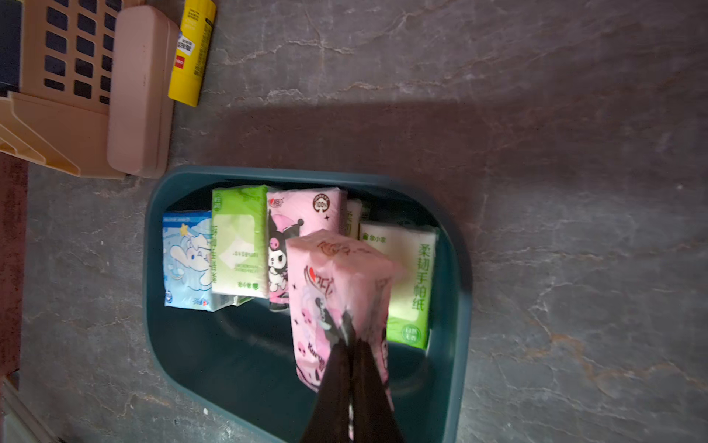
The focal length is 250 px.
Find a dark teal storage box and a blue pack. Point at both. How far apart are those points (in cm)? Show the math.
Dark teal storage box: pixel (222, 354), depth: about 22.6 cm
Blue pack: pixel (185, 226), depth: about 19.4 cm
Gap across the image: about 11.0 cm
Depth gap = 22.6 - 19.4 = 3.2 cm
Total distance = sqrt(gap across the image^2 + depth gap^2) = sqrt(11.0^2 + 3.2^2) = 11.5 cm
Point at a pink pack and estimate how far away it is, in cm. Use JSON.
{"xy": [343, 275], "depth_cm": 8.9}
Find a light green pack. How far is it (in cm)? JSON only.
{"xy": [239, 270], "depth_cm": 17.4}
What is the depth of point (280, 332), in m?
0.233
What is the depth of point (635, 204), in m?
0.142
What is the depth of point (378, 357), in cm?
9.4
